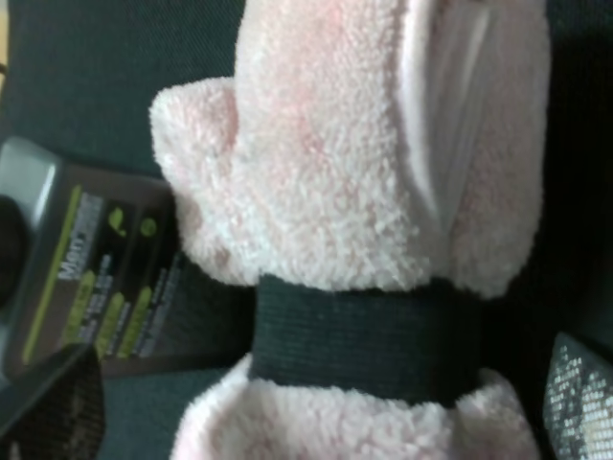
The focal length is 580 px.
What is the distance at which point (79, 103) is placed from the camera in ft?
1.008

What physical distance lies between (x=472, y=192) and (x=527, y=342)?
64 millimetres

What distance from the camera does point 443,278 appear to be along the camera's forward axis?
120mm

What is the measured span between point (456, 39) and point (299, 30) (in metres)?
0.031

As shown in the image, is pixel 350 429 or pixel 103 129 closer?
pixel 350 429

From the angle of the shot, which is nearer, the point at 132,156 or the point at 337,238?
the point at 337,238

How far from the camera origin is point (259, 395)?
4.78 inches

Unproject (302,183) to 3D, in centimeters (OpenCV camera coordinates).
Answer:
(-0.1, -0.9, 11.6)

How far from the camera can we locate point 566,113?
0.162 metres

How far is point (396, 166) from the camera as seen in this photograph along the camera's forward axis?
0.109 m

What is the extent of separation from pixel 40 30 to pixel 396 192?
31.0 cm

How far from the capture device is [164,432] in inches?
9.64

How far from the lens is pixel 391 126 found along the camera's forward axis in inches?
4.23

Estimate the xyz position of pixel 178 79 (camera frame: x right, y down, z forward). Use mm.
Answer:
(-57, -67, 259)

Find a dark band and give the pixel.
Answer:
(364,334)

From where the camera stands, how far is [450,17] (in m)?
0.108

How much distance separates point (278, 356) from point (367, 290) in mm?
25

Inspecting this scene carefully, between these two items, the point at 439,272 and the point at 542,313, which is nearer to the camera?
the point at 439,272
